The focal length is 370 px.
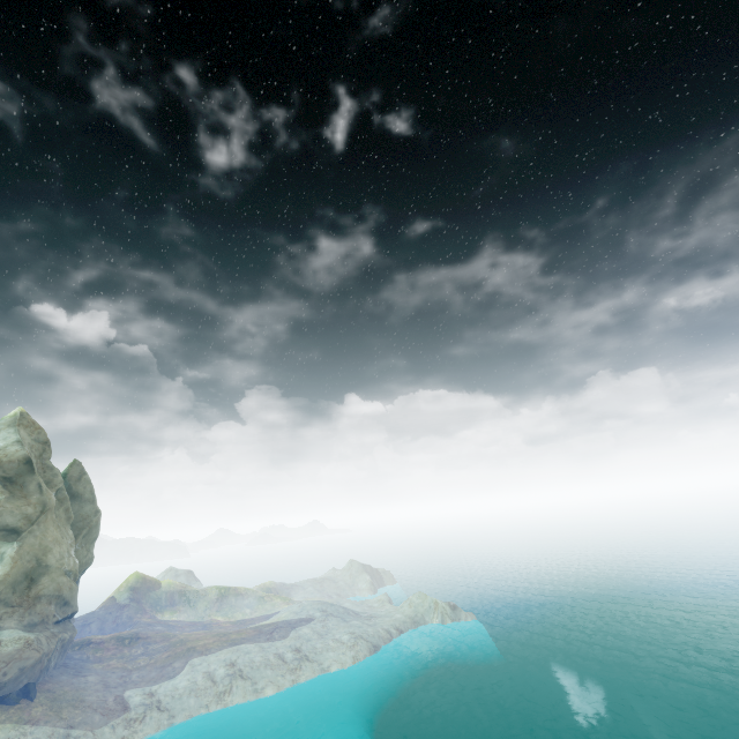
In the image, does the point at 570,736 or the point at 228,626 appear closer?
the point at 570,736

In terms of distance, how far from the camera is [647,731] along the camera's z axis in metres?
41.2

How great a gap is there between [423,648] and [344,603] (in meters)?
20.8

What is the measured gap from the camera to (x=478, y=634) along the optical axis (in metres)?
53.5

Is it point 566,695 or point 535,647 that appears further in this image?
point 535,647

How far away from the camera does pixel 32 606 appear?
3728 centimetres

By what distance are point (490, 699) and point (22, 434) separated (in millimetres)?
68660

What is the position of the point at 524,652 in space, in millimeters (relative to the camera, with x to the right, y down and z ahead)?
(28555, 52121, 67938)

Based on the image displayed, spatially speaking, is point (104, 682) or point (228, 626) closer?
point (104, 682)

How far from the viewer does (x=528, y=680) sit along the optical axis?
49250mm

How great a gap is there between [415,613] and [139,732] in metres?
37.1

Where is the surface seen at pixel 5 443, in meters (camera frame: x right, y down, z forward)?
(-44.31, 9.06, 44.94)

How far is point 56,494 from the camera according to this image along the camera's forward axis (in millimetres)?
48219

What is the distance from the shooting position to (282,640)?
46156 millimetres

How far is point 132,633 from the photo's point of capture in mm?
48531

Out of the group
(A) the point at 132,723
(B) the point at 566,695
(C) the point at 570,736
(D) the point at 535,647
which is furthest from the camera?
(D) the point at 535,647

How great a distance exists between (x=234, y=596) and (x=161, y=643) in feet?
69.8

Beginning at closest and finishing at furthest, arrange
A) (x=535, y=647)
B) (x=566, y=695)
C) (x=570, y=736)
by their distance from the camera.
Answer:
(x=570, y=736) → (x=566, y=695) → (x=535, y=647)

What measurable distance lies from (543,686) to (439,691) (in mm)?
15669

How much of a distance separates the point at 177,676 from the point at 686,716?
192 feet

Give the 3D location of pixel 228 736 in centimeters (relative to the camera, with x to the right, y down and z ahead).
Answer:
(-1279, 3315, 3341)

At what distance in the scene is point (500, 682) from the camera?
4834 cm

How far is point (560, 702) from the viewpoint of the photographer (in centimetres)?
4769
